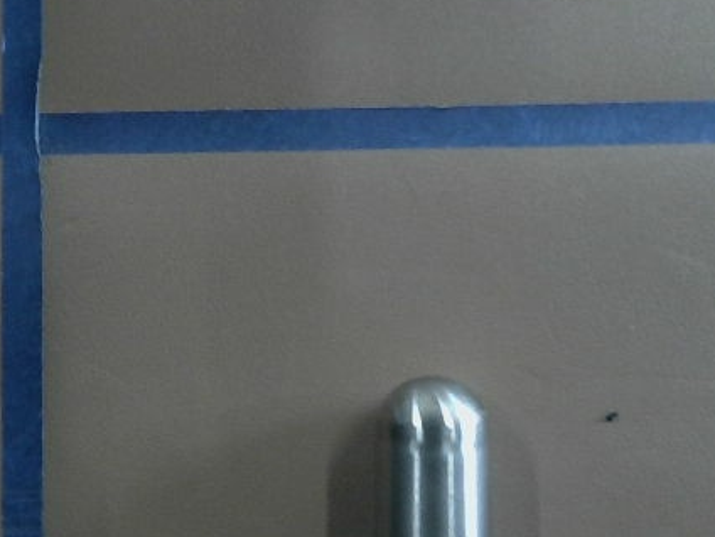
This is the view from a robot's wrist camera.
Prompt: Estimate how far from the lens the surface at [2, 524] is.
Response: 7.4 in

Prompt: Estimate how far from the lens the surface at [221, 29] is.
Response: 7.3 in

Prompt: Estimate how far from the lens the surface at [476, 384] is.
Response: 7.1 in

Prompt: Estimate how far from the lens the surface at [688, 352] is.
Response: 6.9 in

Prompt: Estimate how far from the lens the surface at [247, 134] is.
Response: 7.3 in

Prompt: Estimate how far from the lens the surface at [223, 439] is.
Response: 7.2 in

